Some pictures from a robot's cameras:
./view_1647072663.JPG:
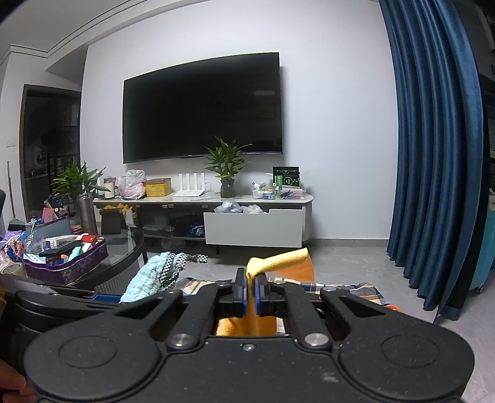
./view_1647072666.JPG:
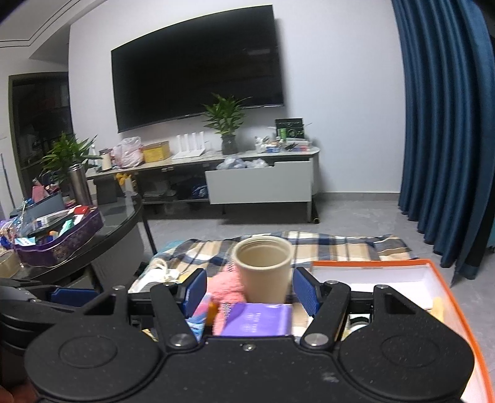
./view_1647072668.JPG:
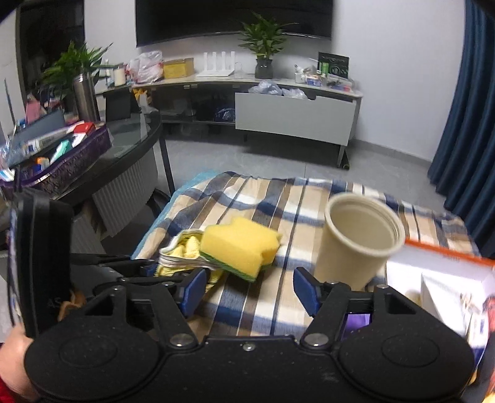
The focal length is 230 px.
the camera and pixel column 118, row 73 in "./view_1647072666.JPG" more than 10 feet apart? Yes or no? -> no
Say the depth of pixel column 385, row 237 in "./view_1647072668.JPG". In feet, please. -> Pixel column 385, row 237 in "./view_1647072668.JPG" appears at a camera distance of 0.7 feet.
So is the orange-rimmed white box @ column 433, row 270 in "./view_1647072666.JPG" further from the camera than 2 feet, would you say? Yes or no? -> no
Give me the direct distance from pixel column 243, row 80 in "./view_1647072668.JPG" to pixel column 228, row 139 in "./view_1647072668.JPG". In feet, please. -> Measured point to point, pixel column 243, row 80 in "./view_1647072668.JPG" and pixel column 228, row 139 in "./view_1647072668.JPG" are 1.5 feet apart.
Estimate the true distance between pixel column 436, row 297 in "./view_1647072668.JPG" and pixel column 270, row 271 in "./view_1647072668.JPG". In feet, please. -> The distance of pixel column 436, row 297 in "./view_1647072668.JPG" from pixel column 270, row 271 in "./view_1647072668.JPG" is about 0.6 feet.
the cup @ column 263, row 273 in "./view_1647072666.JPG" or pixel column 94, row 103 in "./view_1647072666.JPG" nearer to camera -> Out of the cup @ column 263, row 273 in "./view_1647072666.JPG" and pixel column 94, row 103 in "./view_1647072666.JPG", closest to the camera is the cup @ column 263, row 273 in "./view_1647072666.JPG".
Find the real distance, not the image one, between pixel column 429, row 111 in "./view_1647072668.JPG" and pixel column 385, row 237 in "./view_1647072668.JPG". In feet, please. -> A straight line from pixel column 429, row 111 in "./view_1647072668.JPG" to pixel column 385, row 237 in "./view_1647072668.JPG" would be 5.0 feet long.
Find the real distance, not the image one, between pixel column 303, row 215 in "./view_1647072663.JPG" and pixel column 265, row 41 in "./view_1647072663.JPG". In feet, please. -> Going straight from pixel column 303, row 215 in "./view_1647072663.JPG" to pixel column 265, row 41 in "./view_1647072663.JPG" covers 4.5 feet.
